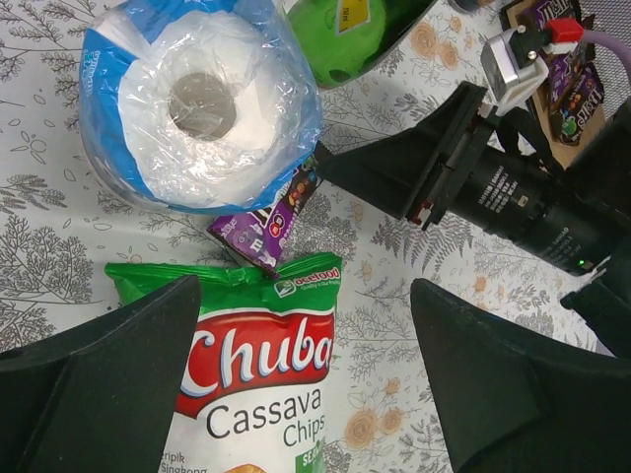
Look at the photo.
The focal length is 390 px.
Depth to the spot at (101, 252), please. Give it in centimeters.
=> 26.5
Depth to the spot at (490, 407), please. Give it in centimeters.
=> 8.6
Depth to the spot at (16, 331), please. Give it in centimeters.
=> 24.3
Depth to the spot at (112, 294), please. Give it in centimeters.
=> 27.0
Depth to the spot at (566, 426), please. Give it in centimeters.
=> 6.2
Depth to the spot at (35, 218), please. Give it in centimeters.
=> 24.5
